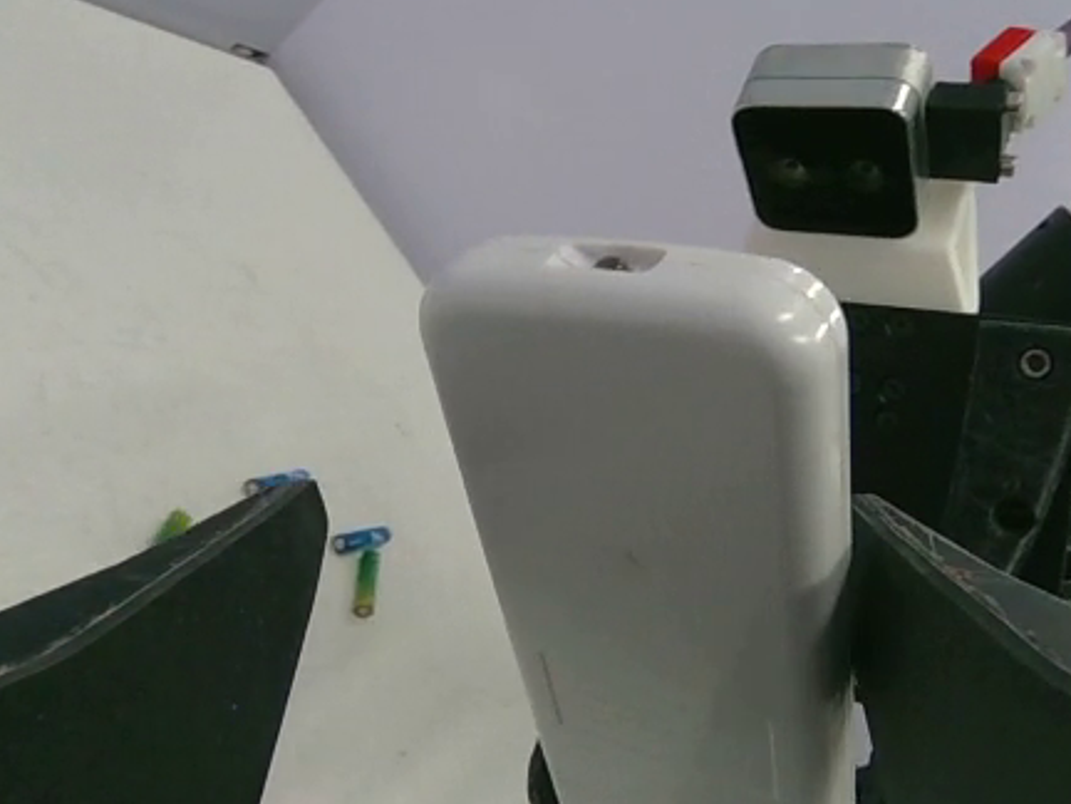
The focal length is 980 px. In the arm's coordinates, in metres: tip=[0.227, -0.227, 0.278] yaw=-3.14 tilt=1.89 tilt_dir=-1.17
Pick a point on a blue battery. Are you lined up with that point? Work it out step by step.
Blue battery: pixel (368, 537)
Going straight down, the gripper lands: below the image
Gap right in the image ≈ 0.067 m
Gap up in the image ≈ 0.353 m
Image right, in the arm's axes = (cos(yaw), sin(yaw)) = (cos(-3.14), sin(-3.14)) = (-1.000, -0.002)
Image up, in the arm's axes = (-sin(yaw), cos(yaw)) = (0.002, -1.000)
Move = gap right × image right + gap up × image up = 0.067 × (-1.000, -0.002) + 0.353 × (0.002, -1.000) = (-0.066, -0.353) m
Target = tip + move = (0.227, -0.227) + (-0.066, -0.353) = (0.161, -0.580) m
Distance to move = √((-0.066)² + (-0.353)²) = 0.359 m
Lined up (within 0.02 m)? 0.359 ≥ 0.02, so no
